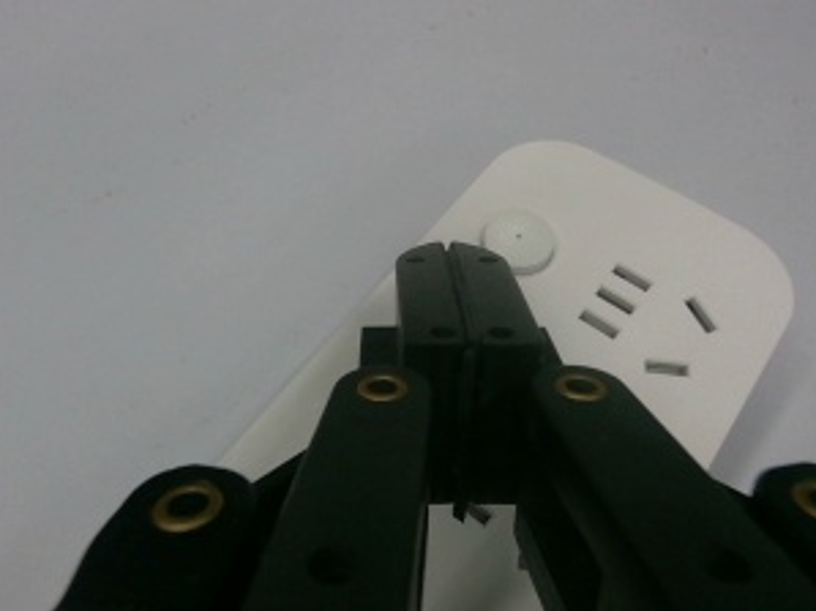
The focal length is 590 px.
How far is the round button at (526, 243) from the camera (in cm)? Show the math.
True span ≈ 1.5 cm
Endpoints: (494, 217), (549, 262)
Span in the image = √((549 − 494)² + (262 − 217)²) = 71 px
Distance from the camera = focal length × true span / span in the image = 590 × 1.5 / 71 = 12.5 cm
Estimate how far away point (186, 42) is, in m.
0.20
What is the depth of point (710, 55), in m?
0.19
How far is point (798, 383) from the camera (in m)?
0.14
